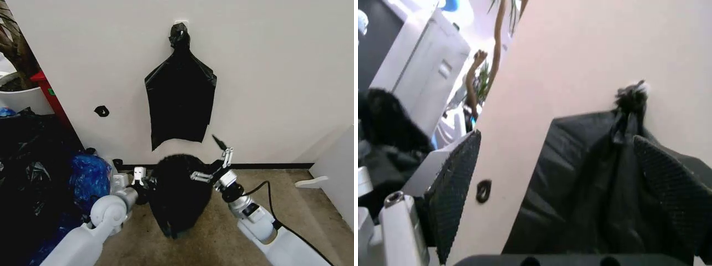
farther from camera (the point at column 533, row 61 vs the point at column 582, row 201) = The point at column 533, row 61.
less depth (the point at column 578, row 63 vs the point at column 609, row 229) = The point at column 609, row 229.
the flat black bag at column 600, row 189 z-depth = 39.2 centimetres.
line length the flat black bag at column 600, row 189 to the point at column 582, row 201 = 4.6 centimetres.
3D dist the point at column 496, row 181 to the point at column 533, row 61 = 35.9 centimetres.
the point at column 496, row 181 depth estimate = 59.5 centimetres.
